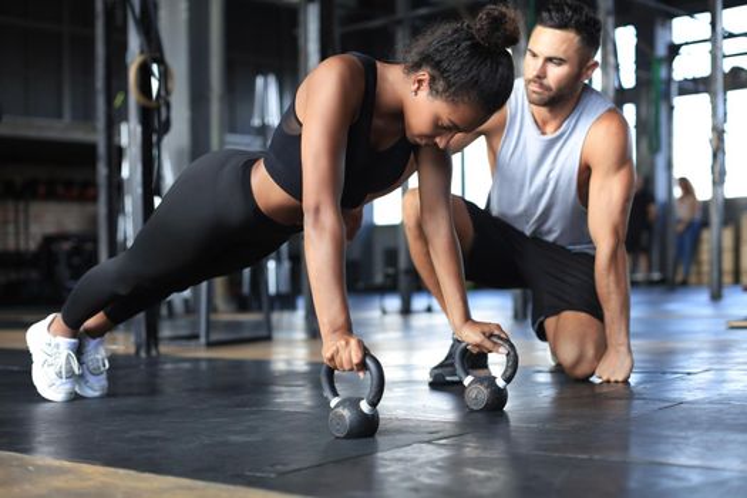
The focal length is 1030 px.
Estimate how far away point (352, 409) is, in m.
1.810
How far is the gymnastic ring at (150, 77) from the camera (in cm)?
396.9
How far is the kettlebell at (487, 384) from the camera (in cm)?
212.9
